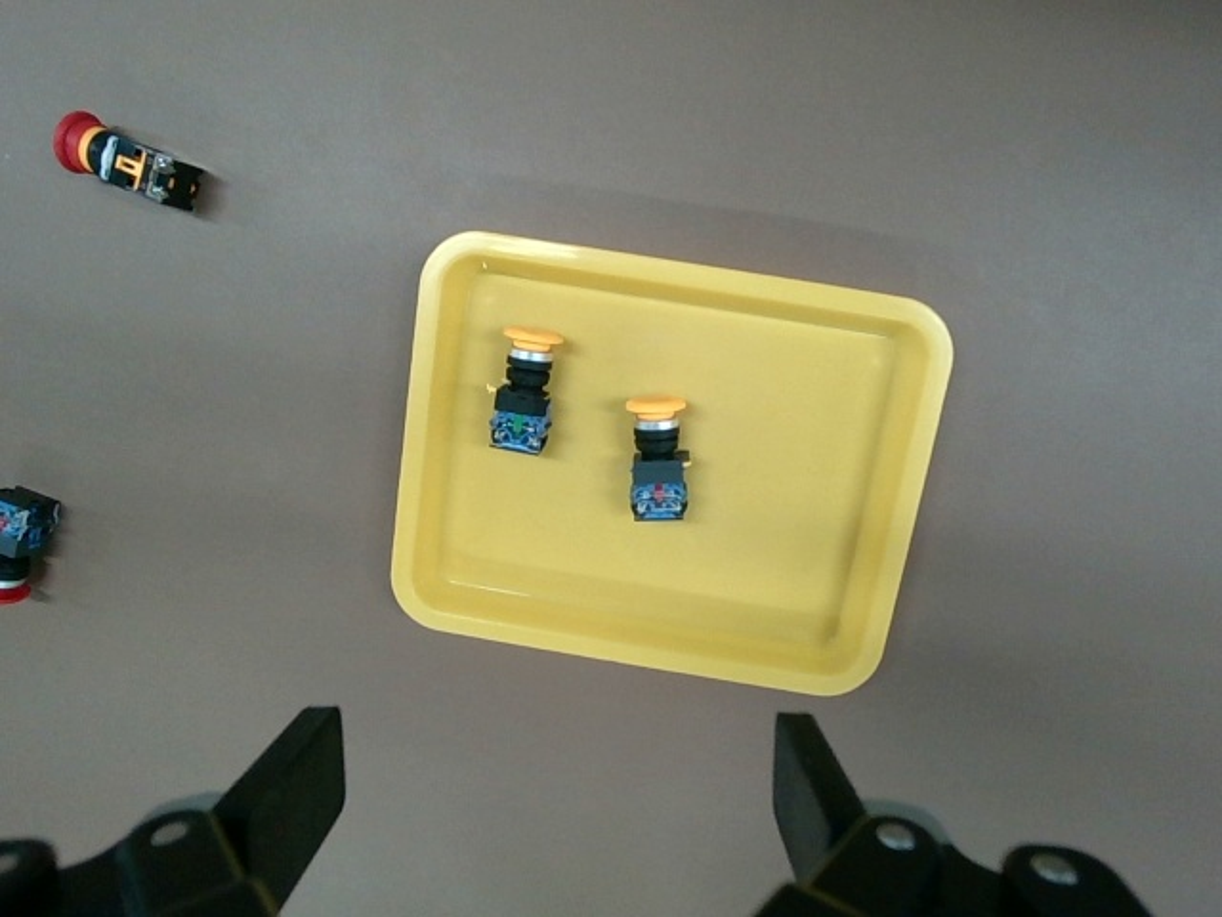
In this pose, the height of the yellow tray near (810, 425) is 3 cm.
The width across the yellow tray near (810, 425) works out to 33 cm.
